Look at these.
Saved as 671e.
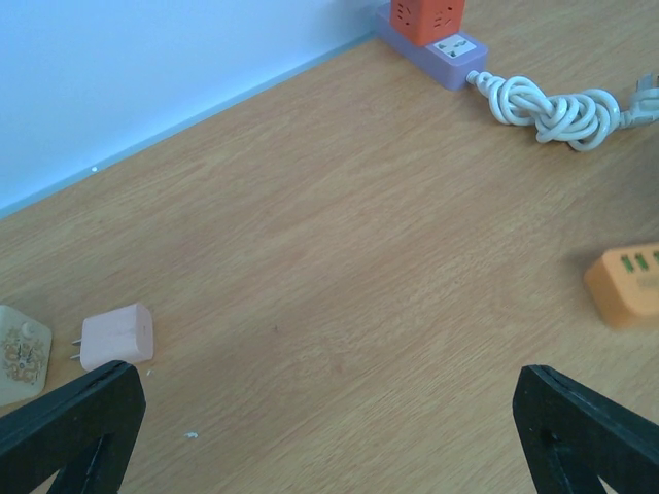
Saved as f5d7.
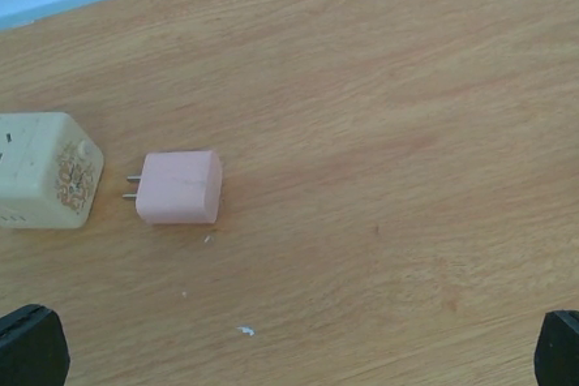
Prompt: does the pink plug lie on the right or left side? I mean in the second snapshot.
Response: left

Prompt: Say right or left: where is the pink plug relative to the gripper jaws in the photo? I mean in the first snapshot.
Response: left

